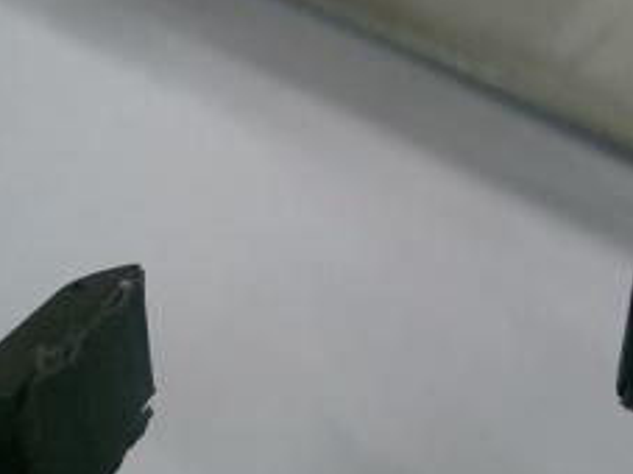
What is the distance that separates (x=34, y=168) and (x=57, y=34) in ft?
0.294

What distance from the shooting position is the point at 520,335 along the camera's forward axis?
0.589 feet

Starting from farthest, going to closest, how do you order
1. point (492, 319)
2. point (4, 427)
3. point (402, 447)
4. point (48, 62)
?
point (48, 62) > point (492, 319) > point (402, 447) > point (4, 427)

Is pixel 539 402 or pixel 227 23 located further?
pixel 227 23

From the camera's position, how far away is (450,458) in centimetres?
15.8

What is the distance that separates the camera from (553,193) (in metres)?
0.214

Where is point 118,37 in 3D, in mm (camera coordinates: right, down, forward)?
(-91, -92, 285)

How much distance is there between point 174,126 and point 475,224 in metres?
0.124

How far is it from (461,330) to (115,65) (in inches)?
7.51

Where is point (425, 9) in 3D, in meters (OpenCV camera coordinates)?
(0.051, -0.106, 0.286)

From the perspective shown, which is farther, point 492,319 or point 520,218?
point 520,218

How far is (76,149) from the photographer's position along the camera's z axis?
238mm

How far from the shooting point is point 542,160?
0.739ft

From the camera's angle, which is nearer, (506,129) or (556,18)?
(506,129)

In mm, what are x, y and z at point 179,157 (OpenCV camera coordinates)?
(-52, -30, 233)

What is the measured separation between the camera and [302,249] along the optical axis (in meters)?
0.203

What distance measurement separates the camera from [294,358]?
0.178 m

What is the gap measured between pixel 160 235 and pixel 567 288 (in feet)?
0.446

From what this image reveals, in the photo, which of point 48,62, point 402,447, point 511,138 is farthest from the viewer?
point 48,62

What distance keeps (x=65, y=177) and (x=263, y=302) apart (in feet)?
0.315

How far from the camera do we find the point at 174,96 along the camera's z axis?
25.7 centimetres

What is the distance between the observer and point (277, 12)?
0.294 m

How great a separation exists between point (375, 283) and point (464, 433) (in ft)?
0.179
